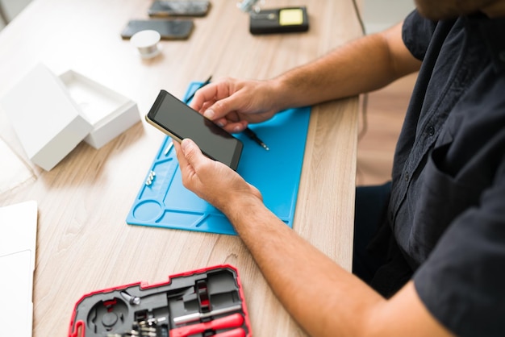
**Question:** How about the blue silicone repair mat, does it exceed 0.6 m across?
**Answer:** no

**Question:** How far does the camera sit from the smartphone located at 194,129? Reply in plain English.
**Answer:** 0.90 m, roughly.

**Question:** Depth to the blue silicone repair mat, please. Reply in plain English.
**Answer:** About 0.91 m.

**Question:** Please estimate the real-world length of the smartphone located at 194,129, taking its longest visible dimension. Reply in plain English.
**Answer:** Maybe 0.14 m.

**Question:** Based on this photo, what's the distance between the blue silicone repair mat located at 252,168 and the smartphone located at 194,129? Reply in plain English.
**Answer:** ~0.10 m

